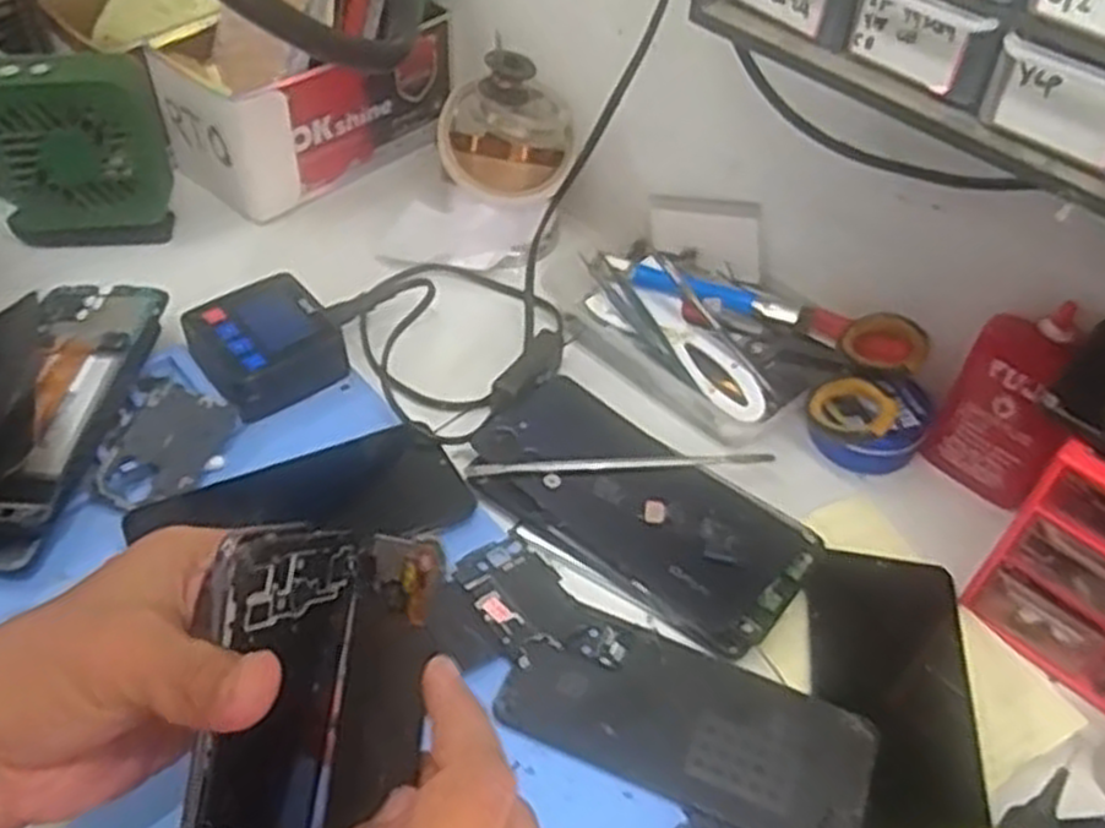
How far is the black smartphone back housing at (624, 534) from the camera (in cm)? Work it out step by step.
Edge pixels: (495, 416), (785, 610)
Physical span ~ 17.7 cm
Span in the image = sqrt((785 - 495)**2 + (610 - 416)**2) = 349 px
Focal length ~ 970 px
Depth = focal length * physical span / span in the image = 970 * 17.7 / 349 = 49.2 cm
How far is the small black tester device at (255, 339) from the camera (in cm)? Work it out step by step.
Edge pixels: (206, 377), (329, 319)
Physical span ~ 7.5 cm
Span in the image = sqrt((329 - 206)**2 + (377 - 319)**2) = 136 px
Depth = focal length * physical span / span in the image = 970 * 7.5 / 136 = 53.5 cm
